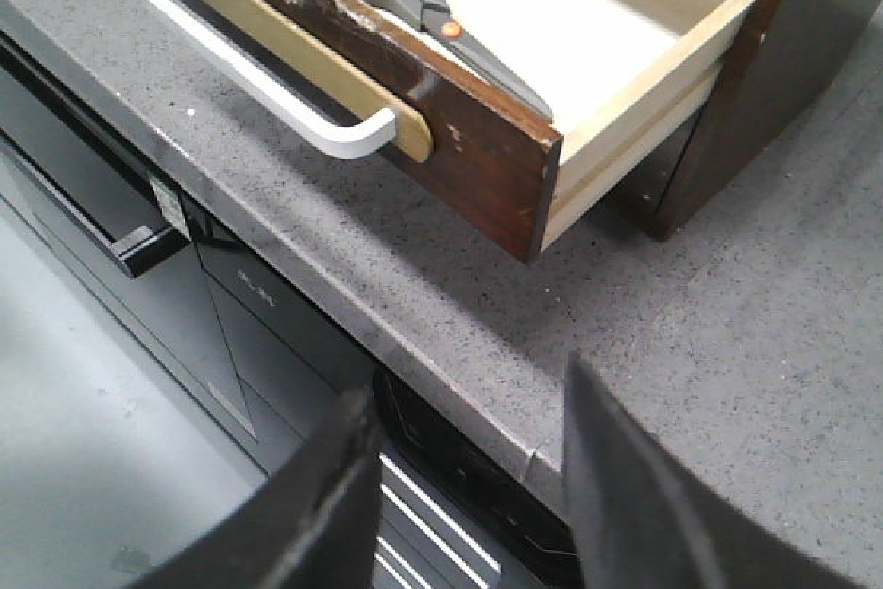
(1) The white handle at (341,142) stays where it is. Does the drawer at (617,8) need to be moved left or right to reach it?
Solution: left
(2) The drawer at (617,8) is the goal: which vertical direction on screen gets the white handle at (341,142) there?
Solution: up
